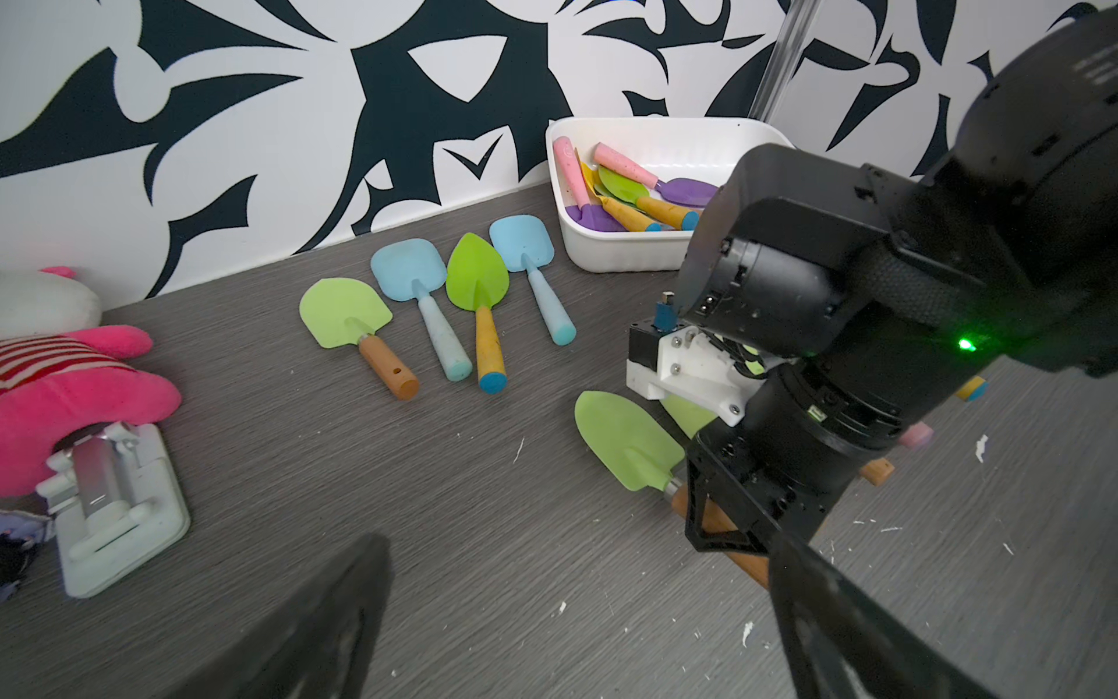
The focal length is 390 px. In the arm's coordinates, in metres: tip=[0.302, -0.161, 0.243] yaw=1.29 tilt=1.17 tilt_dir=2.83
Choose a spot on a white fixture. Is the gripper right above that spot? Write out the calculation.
White fixture: pixel (115, 515)
Going straight down, the gripper lands at: (551, 643)
Offset right in the picture ≈ -0.305 m
Offset up in the picture ≈ 0.065 m
Picture right, in the arm's axes = (cos(yaw), sin(yaw)) = (cos(1.29), sin(1.29)) = (0.277, 0.961)
Picture up, in the arm's axes = (-sin(yaw), cos(yaw)) = (-0.961, 0.277)
Move = offset right × picture right + offset up × picture up = -0.305 × (0.277, 0.961) + 0.065 × (-0.961, 0.277) = (-0.147, -0.275) m
Goal = tip + move = (0.302, -0.161) + (-0.147, -0.275) = (0.155, -0.436) m
Distance to move = √((-0.147)² + (-0.275)²) = 0.312 m
Lined up (within 0.02 m)? 0.312 ≥ 0.02, so no
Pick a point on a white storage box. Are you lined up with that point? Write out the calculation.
White storage box: pixel (623, 257)
Going straight down, the gripper lands at: (551, 643)
Offset right in the picture ≈ 0.074 m
Offset up in the picture ≈ 0.329 m
Picture right, in the arm's axes = (cos(yaw), sin(yaw)) = (cos(1.29), sin(1.29)) = (0.277, 0.961)
Picture up, in the arm's axes = (-sin(yaw), cos(yaw)) = (-0.961, 0.277)
Move = offset right × picture right + offset up × picture up = 0.074 × (0.277, 0.961) + 0.329 × (-0.961, 0.277) = (-0.296, 0.162) m
Goal = tip + move = (0.302, -0.161) + (-0.296, 0.162) = (0.006, 0.001) m
Distance to move = √((-0.296)² + 0.162²) = 0.337 m
Lined up (within 0.02 m)? 0.337 ≥ 0.02, so no
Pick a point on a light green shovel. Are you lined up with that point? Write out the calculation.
Light green shovel: pixel (629, 441)
Going straight down, the gripper lands at: (551, 643)
Offset right in the picture ≈ 0.062 m
Offset up in the picture ≈ 0.127 m
Picture right, in the arm's axes = (cos(yaw), sin(yaw)) = (cos(1.29), sin(1.29)) = (0.277, 0.961)
Picture up, in the arm's axes = (-sin(yaw), cos(yaw)) = (-0.961, 0.277)
Move = offset right × picture right + offset up × picture up = 0.062 × (0.277, 0.961) + 0.127 × (-0.961, 0.277) = (-0.105, 0.095) m
Goal = tip + move = (0.302, -0.161) + (-0.105, 0.095) = (0.197, -0.066) m
Distance to move = √((-0.105)² + 0.095²) = 0.142 m
Lined up (within 0.02 m)? 0.142 ≥ 0.02, so no
